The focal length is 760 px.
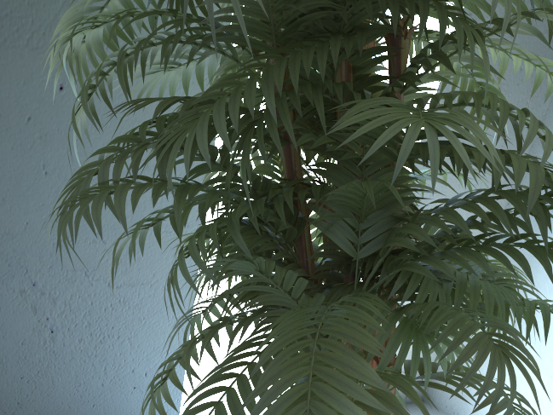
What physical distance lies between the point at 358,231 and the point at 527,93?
5.06 feet

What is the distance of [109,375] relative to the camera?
2.61 m

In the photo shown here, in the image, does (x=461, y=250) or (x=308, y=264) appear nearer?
(x=461, y=250)

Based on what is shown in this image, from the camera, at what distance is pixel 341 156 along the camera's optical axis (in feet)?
3.49

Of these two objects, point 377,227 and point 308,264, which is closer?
point 377,227

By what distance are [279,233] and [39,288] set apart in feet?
4.56

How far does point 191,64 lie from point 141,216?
37.5 inches

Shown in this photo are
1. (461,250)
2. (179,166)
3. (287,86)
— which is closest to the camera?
(461,250)

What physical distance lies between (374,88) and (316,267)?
11.3 inches

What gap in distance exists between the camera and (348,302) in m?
1.00

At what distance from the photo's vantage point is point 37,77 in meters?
1.89

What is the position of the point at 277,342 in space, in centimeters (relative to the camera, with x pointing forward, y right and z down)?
(80, 0, 14)

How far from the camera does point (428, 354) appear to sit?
3.07 feet

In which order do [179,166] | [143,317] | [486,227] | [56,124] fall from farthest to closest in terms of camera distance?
[143,317] → [179,166] → [56,124] → [486,227]

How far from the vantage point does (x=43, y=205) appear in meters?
2.12

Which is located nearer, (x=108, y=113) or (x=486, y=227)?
(x=486, y=227)

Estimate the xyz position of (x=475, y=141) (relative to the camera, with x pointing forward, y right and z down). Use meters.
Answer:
(0.69, 0.18, -0.06)

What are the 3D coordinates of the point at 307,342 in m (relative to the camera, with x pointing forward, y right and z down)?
(0.79, 0.03, 0.14)

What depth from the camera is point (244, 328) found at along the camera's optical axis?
1.15 m

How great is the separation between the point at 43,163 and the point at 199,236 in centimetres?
116

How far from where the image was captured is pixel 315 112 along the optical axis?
3.72 ft

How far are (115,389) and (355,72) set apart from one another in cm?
188

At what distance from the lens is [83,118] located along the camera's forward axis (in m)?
1.16
